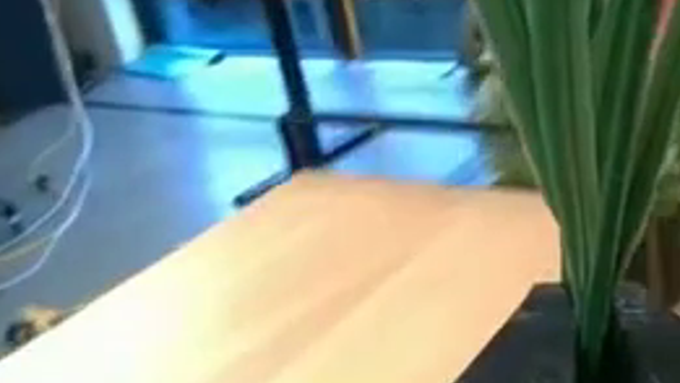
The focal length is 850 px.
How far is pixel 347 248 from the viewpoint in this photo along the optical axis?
1.229 ft

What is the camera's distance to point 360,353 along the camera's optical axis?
0.30 metres

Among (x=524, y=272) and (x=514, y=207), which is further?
(x=514, y=207)

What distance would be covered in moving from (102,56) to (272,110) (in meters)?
1.19

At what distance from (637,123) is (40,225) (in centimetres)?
358.6

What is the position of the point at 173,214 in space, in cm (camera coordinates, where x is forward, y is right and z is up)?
(324.2, -59.1, -8.5)

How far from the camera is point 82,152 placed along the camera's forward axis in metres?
4.17

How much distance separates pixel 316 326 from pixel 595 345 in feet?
0.79

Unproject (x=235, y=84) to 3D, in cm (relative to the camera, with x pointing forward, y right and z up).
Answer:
(431.1, -49.2, 52.9)

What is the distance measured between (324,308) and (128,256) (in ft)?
9.06

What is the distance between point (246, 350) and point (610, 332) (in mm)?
244

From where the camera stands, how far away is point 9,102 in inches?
164.61

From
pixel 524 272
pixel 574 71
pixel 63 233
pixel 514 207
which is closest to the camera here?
pixel 574 71

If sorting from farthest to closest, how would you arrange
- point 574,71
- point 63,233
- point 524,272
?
1. point 63,233
2. point 524,272
3. point 574,71

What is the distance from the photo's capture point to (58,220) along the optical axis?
11.360ft

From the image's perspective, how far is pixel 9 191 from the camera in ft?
12.36

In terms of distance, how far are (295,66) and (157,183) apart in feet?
2.88

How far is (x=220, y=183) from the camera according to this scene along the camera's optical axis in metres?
3.41

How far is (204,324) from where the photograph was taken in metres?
0.34

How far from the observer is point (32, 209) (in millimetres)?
3589

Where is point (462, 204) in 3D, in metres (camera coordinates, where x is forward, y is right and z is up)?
(0.390, 0.058, -0.006)

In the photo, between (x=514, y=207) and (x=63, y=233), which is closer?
(x=514, y=207)
